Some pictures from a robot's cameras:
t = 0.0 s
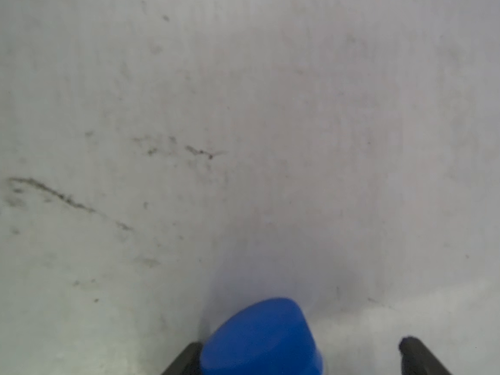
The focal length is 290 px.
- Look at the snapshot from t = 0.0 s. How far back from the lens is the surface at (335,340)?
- 106mm
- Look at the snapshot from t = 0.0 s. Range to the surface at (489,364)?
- 113mm
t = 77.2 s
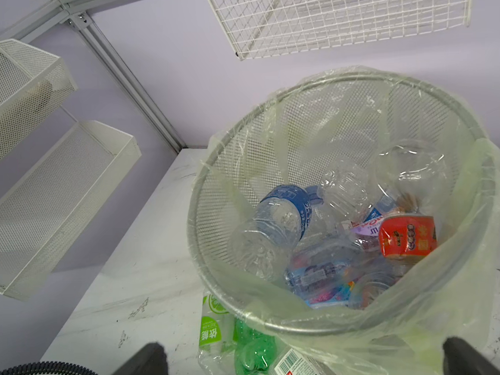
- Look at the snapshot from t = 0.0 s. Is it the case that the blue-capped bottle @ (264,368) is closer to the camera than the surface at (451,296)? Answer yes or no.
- Yes
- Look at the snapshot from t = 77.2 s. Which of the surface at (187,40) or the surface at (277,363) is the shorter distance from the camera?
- The surface at (277,363)
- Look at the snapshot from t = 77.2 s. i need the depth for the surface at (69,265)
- 737mm
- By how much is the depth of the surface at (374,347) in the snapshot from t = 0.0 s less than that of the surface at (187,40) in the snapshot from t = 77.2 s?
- 525mm
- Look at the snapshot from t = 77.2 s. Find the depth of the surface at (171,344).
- 545mm
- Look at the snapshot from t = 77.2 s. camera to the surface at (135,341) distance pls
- 584mm
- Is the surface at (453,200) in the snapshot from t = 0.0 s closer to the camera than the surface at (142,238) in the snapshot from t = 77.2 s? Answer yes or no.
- Yes
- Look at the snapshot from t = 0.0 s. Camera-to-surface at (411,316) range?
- 107mm
